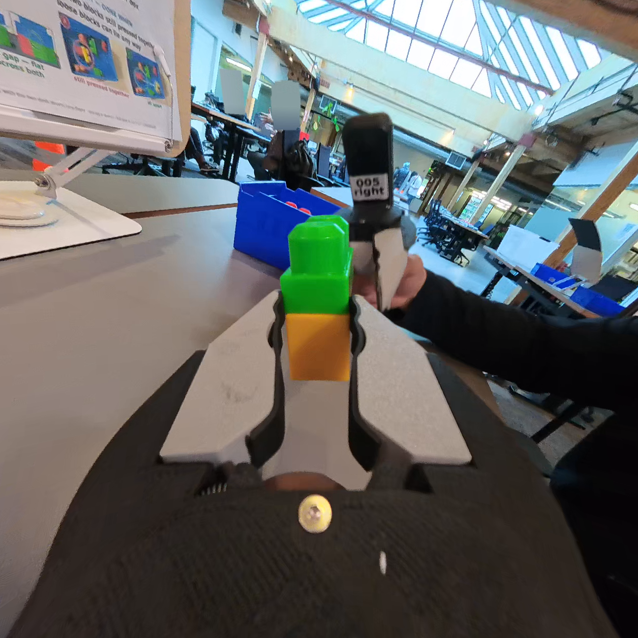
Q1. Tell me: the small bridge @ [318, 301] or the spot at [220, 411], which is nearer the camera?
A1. spot at [220, 411]

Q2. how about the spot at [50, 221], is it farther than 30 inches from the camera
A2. No

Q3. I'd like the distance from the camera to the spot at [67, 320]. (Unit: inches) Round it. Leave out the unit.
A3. 9

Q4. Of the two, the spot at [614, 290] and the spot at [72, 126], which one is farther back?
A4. spot at [614, 290]

